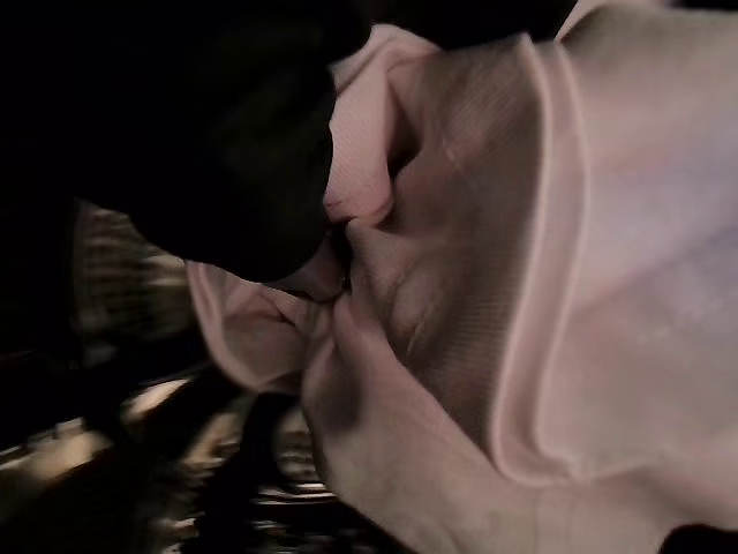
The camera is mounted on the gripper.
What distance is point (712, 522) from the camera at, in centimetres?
About 7.5 centimetres.

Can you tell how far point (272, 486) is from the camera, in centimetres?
I'd say 12.9 centimetres.

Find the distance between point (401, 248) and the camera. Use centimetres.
It's roughly 7.3 centimetres from the lens.

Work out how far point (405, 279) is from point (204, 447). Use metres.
Roughly 0.104 metres in a straight line.

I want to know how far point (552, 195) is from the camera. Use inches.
It's about 2.3 inches away.

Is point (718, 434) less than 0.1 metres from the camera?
Yes

